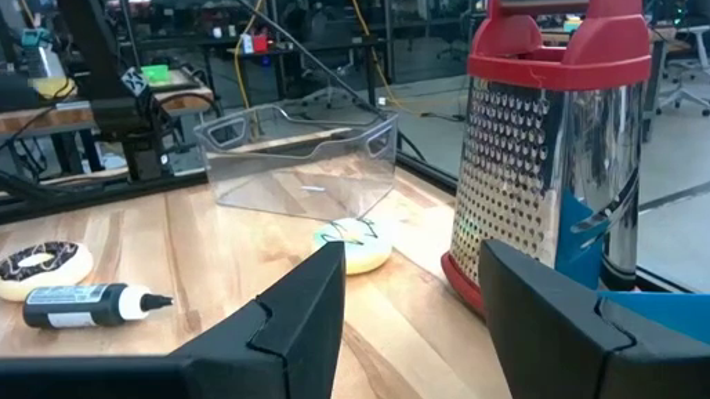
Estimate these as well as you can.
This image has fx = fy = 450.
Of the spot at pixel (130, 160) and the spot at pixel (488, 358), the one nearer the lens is the spot at pixel (488, 358).
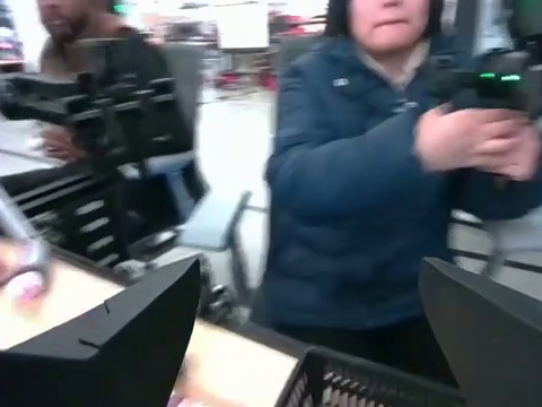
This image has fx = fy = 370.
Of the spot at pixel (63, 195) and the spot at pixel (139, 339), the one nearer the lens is the spot at pixel (139, 339).
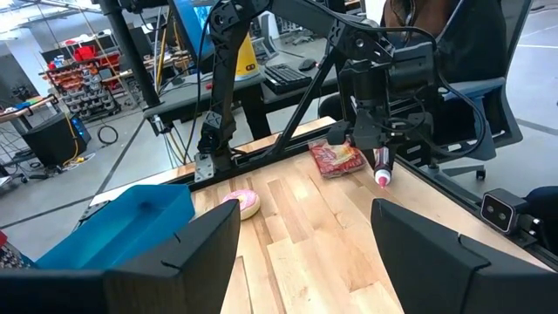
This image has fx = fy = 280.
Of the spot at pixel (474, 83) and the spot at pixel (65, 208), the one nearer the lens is the spot at pixel (474, 83).
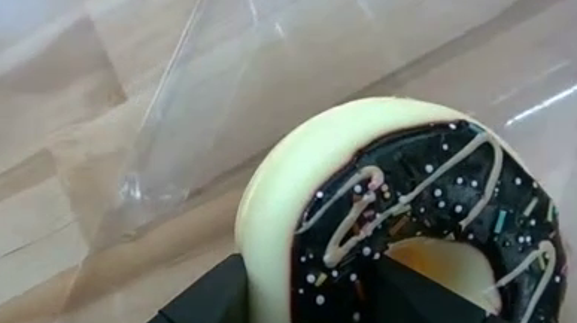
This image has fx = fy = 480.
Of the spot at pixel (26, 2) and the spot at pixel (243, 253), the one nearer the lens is the spot at pixel (243, 253).
